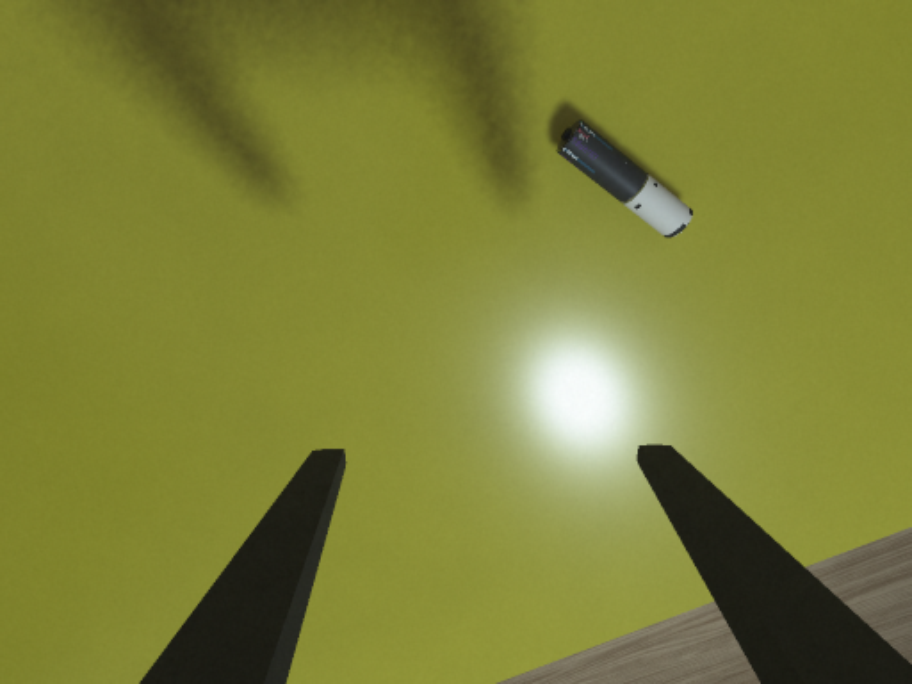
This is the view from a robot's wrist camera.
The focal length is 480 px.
Question: Are the gripper and point (627, 218) aligned to within 4 centimetres?
A: Yes B: No
Answer: B

Question: hmm, the battery seen at (624, 179)... left of my hand or right?
A: right B: left
Answer: A

Question: Give the distance from the end effector fingertips to point (18, 41).
A: 16.6 centimetres B: 28.3 centimetres C: 9.7 centimetres
Answer: A

Question: Say whether the arm needs to shift left or right to align with point (649, 16).
A: right B: left
Answer: A

Question: How much approach distance remains between the fingertips and the battery seen at (624, 179)?
A: 1.3 centimetres B: 5.8 centimetres C: 2.8 centimetres D: 12.1 centimetres
Answer: B

